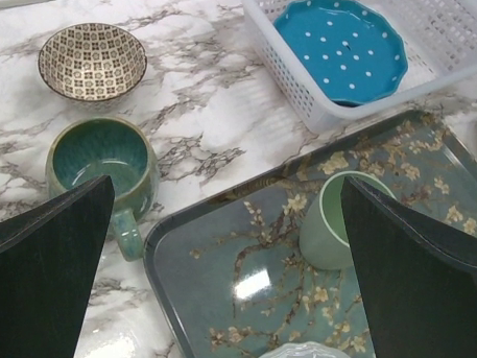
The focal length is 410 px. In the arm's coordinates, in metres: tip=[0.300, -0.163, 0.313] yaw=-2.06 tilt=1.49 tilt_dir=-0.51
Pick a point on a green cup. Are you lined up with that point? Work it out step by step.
Green cup: at (98, 146)
Spot straight below the gripper: (179, 330)
Error right in the image ≈ -0.100 m
Error up in the image ≈ 0.164 m
Image right, in the arm's axes = (cos(yaw), sin(yaw)) = (cos(-2.06), sin(-2.06)) = (-0.470, -0.883)
Image up, in the arm's axes = (-sin(yaw), cos(yaw)) = (0.883, -0.470)
Move = error right × image right + error up × image up = -0.100 × (-0.470, -0.883) + 0.164 × (0.883, -0.470) = (0.192, 0.011) m
Goal = tip + move = (0.300, -0.163) + (0.192, 0.011) = (0.492, -0.152) m
Distance to move = √(0.192² + 0.011²) = 0.192 m
Lined up (within 0.02 m)? 0.192 ≥ 0.02, so no
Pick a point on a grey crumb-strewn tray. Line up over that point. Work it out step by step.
Grey crumb-strewn tray: at (239, 294)
Spot straight below the gripper: (179, 330)
Error right in the image ≈ 0.057 m
Error up in the image ≈ 0.035 m
Image right, in the arm's axes = (cos(yaw), sin(yaw)) = (cos(-2.06), sin(-2.06)) = (-0.470, -0.883)
Image up, in the arm's axes = (-sin(yaw), cos(yaw)) = (0.883, -0.470)
Move = error right × image right + error up × image up = 0.057 × (-0.470, -0.883) + 0.035 × (0.883, -0.470) = (0.004, -0.067) m
Goal = tip + move = (0.300, -0.163) + (0.004, -0.067) = (0.304, -0.230) m
Distance to move = √(0.004² + (-0.067)²) = 0.067 m
Lined up before the move (within 0.02 m)? 0.067 ≥ 0.02, so no
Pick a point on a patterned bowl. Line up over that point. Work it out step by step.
Patterned bowl: at (91, 63)
Spot straight below the gripper: (179, 330)
Error right in the image ≈ -0.136 m
Error up in the image ≈ 0.297 m
Image right, in the arm's axes = (cos(yaw), sin(yaw)) = (cos(-2.06), sin(-2.06)) = (-0.470, -0.883)
Image up, in the arm's axes = (-sin(yaw), cos(yaw)) = (0.883, -0.470)
Move = error right × image right + error up × image up = -0.136 × (-0.470, -0.883) + 0.297 × (0.883, -0.470) = (0.326, -0.020) m
Goal = tip + move = (0.300, -0.163) + (0.326, -0.020) = (0.626, -0.183) m
Distance to move = √(0.326² + (-0.020)²) = 0.327 m
Lined up before the move (within 0.02 m)? 0.327 ≥ 0.02, so no
